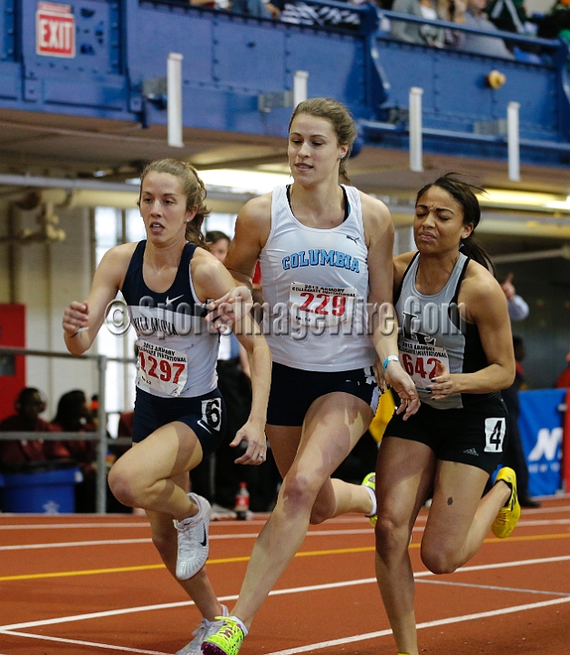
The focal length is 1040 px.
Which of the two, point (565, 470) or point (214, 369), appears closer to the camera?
point (214, 369)

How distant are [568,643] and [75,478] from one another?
5.89m

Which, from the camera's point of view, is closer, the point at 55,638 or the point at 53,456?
the point at 55,638

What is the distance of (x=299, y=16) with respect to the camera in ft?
37.3

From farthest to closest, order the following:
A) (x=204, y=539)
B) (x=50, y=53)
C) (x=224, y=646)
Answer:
(x=50, y=53)
(x=204, y=539)
(x=224, y=646)

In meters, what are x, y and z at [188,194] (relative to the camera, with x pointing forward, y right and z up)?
(4.42, -0.41, 0.57)

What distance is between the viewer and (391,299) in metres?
4.49

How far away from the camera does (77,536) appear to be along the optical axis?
26.3 ft

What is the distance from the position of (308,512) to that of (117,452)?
6832 millimetres

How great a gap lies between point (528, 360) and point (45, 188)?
40.9 ft

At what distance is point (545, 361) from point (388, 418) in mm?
13015

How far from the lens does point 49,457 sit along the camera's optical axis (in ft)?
32.7

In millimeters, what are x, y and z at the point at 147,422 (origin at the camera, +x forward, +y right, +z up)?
(4469, -591, -410)

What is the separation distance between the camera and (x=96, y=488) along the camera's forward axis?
9.71 m

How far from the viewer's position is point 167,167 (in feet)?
14.4

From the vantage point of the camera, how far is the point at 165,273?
438 cm

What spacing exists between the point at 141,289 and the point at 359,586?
2678 mm

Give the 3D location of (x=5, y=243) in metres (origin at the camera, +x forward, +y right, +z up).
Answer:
(14.04, -3.79, 1.14)

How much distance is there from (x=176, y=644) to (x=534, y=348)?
18080 millimetres

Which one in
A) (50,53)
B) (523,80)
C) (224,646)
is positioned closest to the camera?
(224,646)

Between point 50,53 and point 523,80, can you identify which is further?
point 523,80

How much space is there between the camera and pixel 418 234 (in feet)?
14.6

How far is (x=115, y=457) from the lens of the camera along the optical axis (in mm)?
10406
